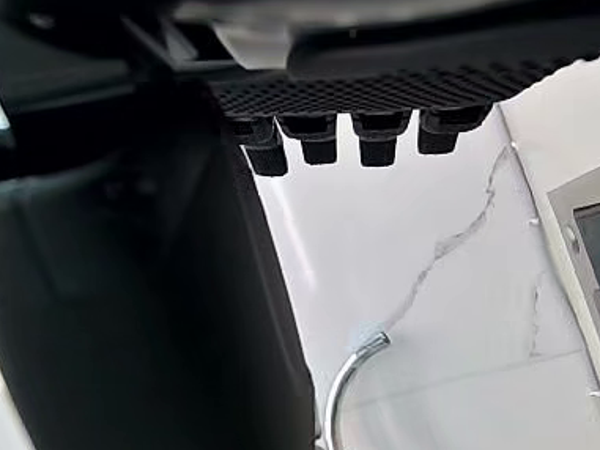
How far does the spot at x=526, y=350 lie from the point of view of this shot? Approximately 53.0 cm.
20 cm: is the spot at x=596, y=142 farther than that from the camera? yes
What's the depth of the spot at x=314, y=447 in this frame? I'd estimate 7.6 cm.
Say how far the spot at x=596, y=142 is from the spot at x=575, y=246. Around 11.9 cm, point to point.
Under 110 cm from the camera, the spot at x=509, y=268? yes
Is the spot at x=328, y=87 located more distant from the camera compared to the spot at x=575, y=246? no
Please estimate how far the spot at x=314, y=447 lies from the spot at x=471, y=62. Looks like 6.4 cm.
distance camera the spot at x=471, y=62 Somewhere near 6.4 cm.
